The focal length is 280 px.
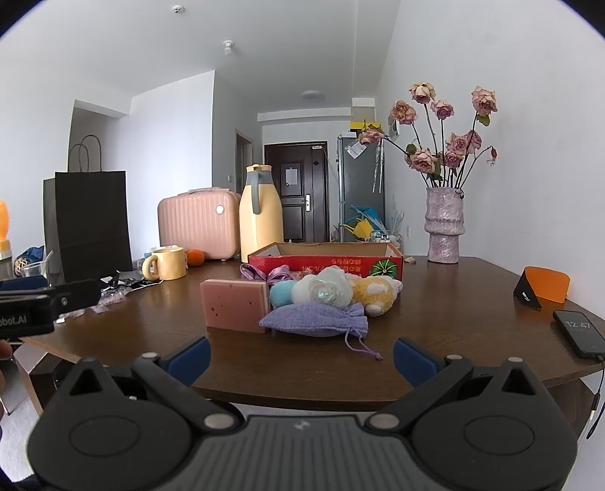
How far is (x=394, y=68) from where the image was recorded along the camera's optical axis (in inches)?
78.02

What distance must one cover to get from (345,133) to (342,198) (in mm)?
843

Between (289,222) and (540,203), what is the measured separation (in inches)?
187.33

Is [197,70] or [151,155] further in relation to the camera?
[151,155]

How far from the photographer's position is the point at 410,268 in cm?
76.4

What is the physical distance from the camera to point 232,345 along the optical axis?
35.3 cm

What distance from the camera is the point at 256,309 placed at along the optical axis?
1.240 ft

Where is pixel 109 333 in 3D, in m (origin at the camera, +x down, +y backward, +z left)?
(0.098, -0.368, 0.313)

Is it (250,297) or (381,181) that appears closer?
(250,297)

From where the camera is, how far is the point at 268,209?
0.830 metres

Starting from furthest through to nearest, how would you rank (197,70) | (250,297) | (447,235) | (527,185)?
(197,70) → (447,235) → (527,185) → (250,297)

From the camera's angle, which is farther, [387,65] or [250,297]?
[387,65]

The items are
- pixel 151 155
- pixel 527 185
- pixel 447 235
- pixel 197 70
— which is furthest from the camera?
pixel 151 155

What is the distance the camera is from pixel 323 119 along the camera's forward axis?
176.42 inches

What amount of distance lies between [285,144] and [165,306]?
4.941 m

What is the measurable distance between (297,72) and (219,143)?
52.66 inches

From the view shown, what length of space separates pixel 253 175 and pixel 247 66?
2887 millimetres

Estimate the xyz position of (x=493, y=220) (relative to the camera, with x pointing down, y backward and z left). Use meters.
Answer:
(-0.180, -0.800, -0.655)

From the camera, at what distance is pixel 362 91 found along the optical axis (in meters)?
3.264

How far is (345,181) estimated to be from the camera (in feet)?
10.703

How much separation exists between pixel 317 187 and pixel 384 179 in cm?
195.3

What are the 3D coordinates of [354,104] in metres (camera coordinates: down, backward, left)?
(-2.470, -3.543, -0.743)

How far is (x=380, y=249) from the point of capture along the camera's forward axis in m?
0.762
